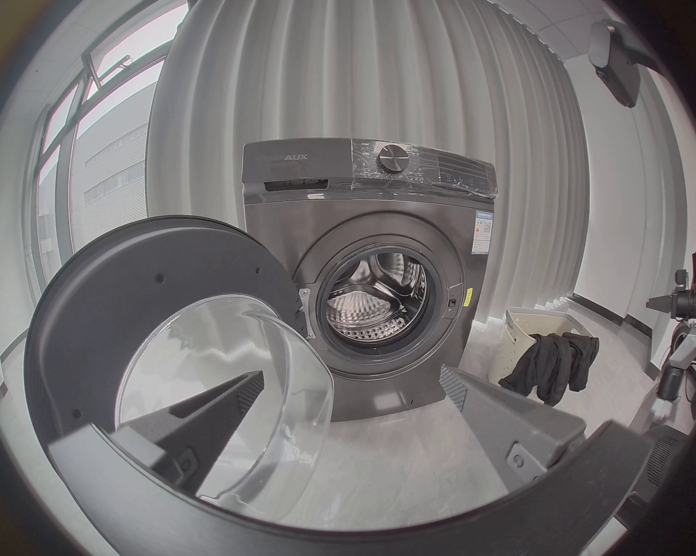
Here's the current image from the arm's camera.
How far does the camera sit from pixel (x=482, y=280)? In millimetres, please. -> Maybe 451 mm.
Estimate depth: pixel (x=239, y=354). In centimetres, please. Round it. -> About 19 cm.
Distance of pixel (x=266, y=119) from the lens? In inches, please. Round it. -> Around 23 in.
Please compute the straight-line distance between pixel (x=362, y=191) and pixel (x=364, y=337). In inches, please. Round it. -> Best guess: 17 in.
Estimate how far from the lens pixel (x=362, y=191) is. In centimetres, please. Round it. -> Estimated at 34 cm.
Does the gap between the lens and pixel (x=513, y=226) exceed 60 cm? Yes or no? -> yes
